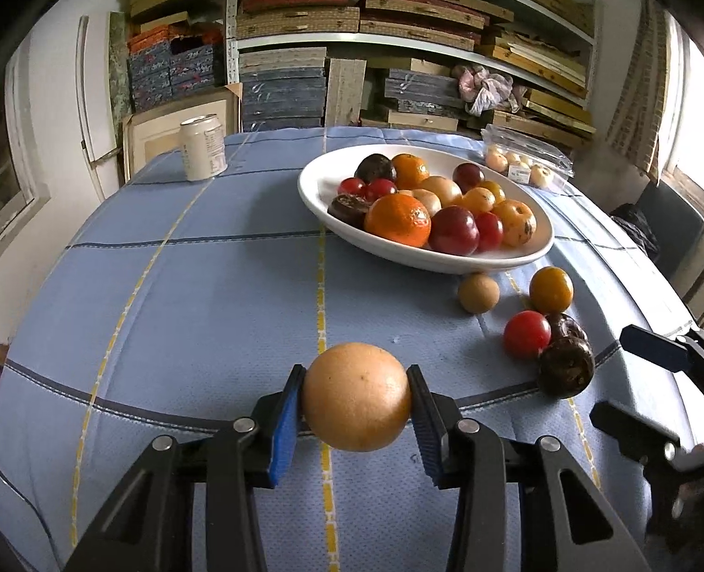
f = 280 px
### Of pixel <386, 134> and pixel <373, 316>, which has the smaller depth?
pixel <373, 316>

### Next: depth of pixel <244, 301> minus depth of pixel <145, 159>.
roughly -79.8 centimetres

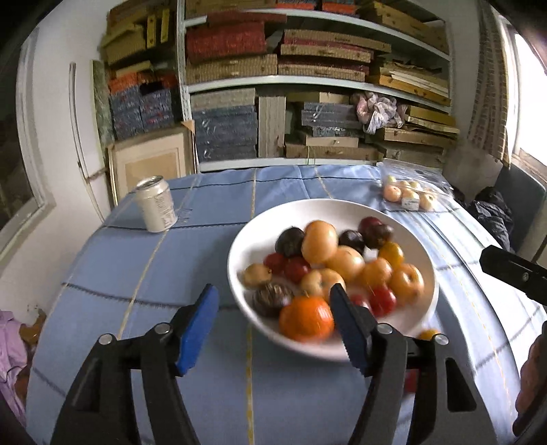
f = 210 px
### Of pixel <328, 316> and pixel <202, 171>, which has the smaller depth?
pixel <328, 316>

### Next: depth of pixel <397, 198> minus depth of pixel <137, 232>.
roughly 5.3 centimetres

